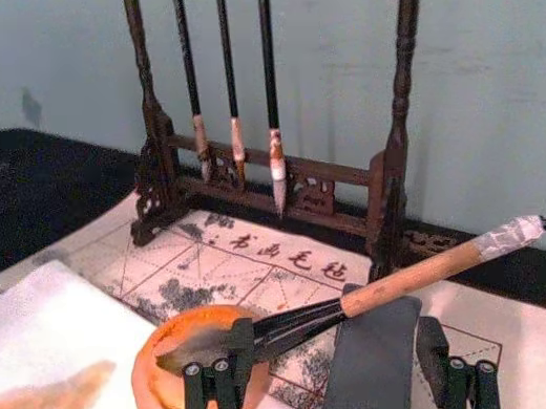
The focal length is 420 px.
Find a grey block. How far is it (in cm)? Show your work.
Location: (372, 366)
Edges: (335, 352), (411, 360)
Size in the image = √((411 − 335)² + (360 − 352)²) = 76 px
Real size ≈ 4.2 cm
Depth = focal length × real size / size in the image = 420 × 4.2 / 76 = 23.2 cm
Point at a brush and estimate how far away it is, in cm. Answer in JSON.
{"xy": [280, 332], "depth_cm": 25.0}
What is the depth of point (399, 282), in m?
0.227
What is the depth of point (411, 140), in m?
0.432
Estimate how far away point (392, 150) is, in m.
0.303
